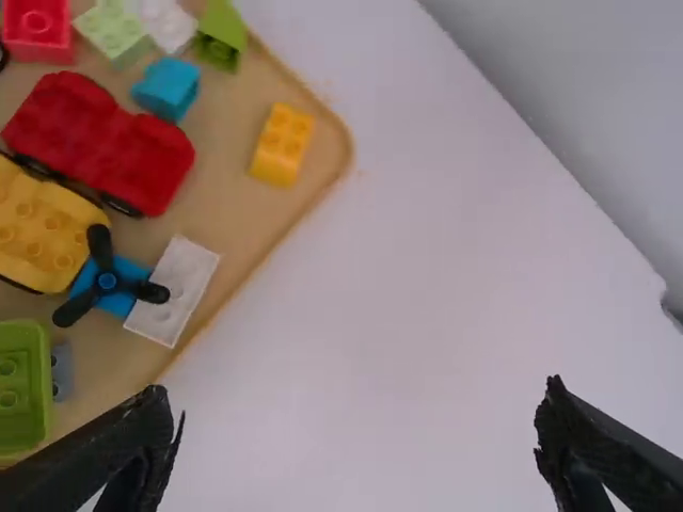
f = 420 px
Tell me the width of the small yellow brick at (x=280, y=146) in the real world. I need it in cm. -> Around 3.3 centimeters across.
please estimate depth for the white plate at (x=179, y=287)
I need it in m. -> 0.261 meters.
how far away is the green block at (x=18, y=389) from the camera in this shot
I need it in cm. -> Somewhere near 21.3 centimeters.
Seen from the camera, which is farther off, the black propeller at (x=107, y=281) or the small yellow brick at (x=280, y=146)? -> The small yellow brick is further away.
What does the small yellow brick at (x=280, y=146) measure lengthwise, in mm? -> I'd guess 57 millimeters.
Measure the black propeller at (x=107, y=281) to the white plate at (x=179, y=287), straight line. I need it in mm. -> Just about 41 millimeters.
